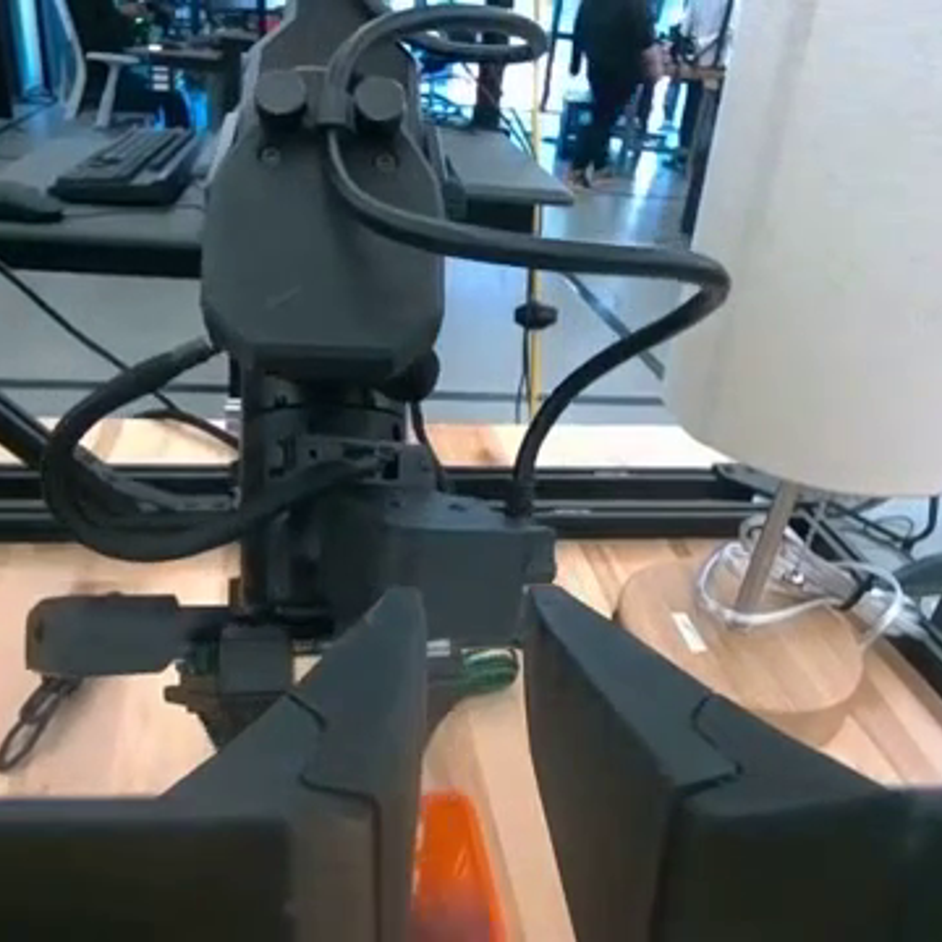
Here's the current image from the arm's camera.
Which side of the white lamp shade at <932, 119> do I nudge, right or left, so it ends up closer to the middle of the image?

Right

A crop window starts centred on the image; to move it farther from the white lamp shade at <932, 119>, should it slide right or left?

Left

